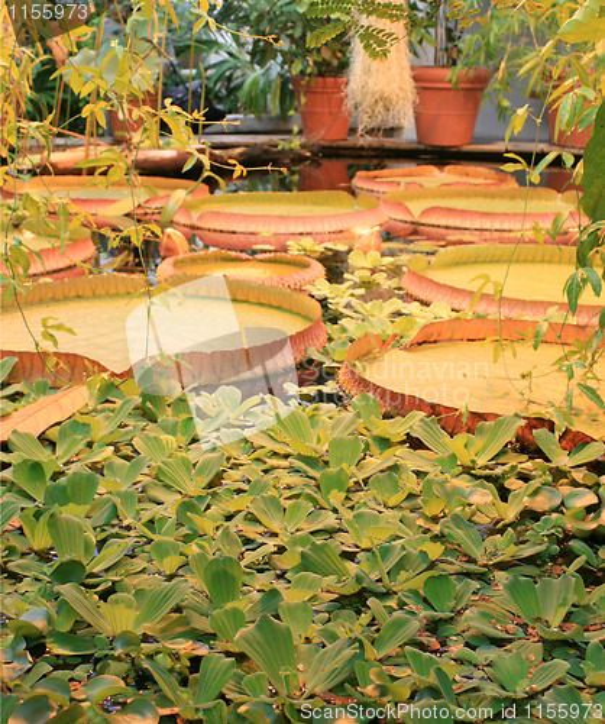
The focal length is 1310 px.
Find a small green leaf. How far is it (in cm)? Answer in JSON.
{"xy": [269, 649], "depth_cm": 225.6}
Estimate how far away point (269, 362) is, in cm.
291.4
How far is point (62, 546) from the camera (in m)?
2.407
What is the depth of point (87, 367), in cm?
282.6
